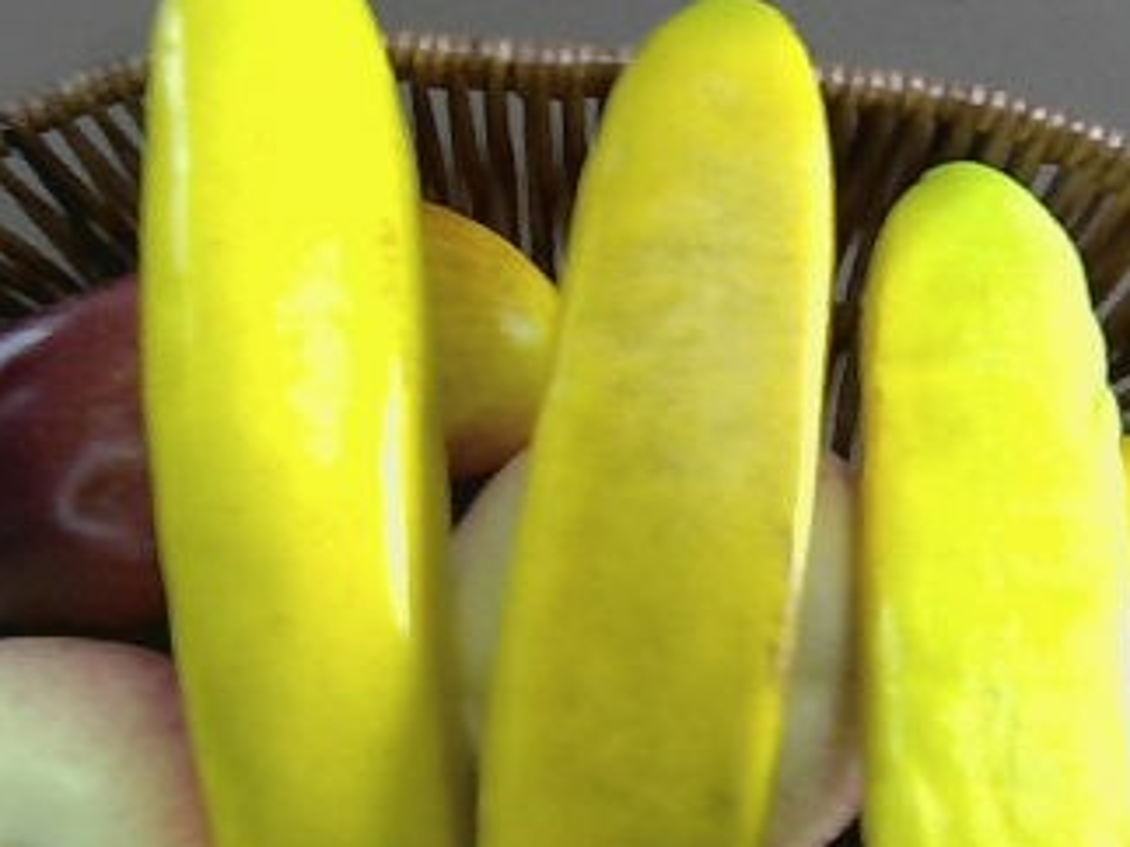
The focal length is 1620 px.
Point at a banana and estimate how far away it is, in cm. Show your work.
Pixel: (288, 348)
Edges: (156, 501), (442, 476)
Apparent size = sqrt((442 - 156)**2 + (501 - 476)**2) = 287 px
True size ~ 3.9 cm
Depth = focal length * true size / apparent size = 1620 * 3.9 / 287 = 22.0 cm
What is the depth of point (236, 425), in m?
0.216
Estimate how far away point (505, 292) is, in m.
0.267
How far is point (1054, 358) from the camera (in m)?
0.220
